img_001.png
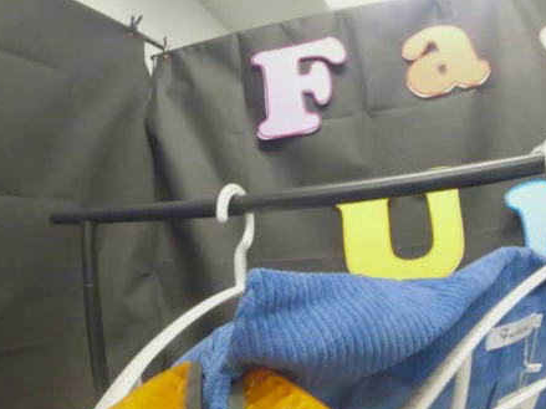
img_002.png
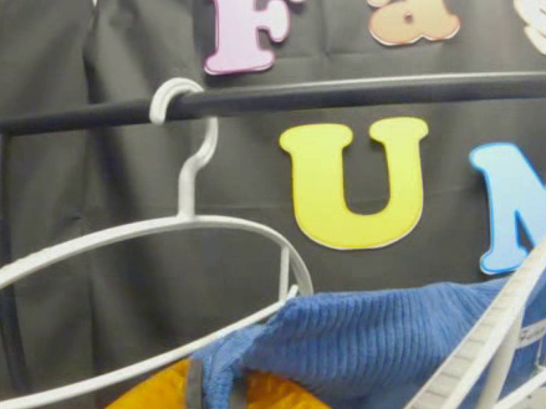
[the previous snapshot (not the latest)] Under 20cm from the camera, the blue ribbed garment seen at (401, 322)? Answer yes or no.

Yes

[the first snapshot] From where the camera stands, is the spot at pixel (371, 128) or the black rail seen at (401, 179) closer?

Closer: the black rail seen at (401, 179)

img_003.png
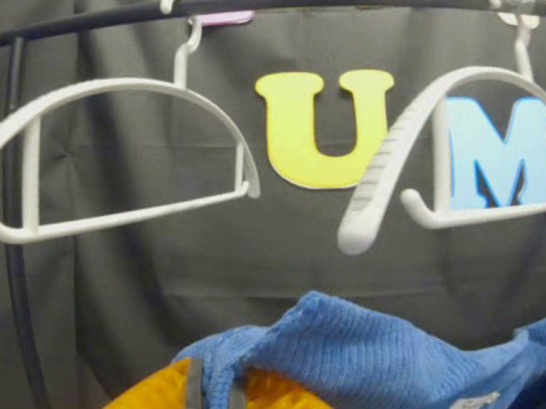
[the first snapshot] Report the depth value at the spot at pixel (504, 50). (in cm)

Looks like 87.3cm.

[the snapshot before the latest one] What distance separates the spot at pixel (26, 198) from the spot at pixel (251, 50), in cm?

Around 64.8cm, point to point.

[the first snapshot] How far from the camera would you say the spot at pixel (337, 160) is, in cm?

97.9cm, roughly.

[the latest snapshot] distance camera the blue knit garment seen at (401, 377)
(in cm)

It's 13.0cm away.

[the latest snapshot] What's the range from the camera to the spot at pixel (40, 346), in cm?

Close to 74.2cm.

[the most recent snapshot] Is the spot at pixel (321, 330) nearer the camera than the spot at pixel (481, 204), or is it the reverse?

The spot at pixel (321, 330).

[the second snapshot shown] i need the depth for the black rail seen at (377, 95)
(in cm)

The black rail seen at (377, 95) sits about 19.7cm away.

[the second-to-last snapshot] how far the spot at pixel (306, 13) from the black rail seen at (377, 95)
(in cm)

83.8cm or so.

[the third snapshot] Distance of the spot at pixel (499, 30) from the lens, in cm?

84.5cm, roughly.

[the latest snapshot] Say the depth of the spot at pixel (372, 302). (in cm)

The spot at pixel (372, 302) sits about 83.0cm away.

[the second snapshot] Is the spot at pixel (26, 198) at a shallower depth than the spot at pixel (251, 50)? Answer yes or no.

Yes

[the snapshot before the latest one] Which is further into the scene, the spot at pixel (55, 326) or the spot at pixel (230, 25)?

The spot at pixel (230, 25) is farther.

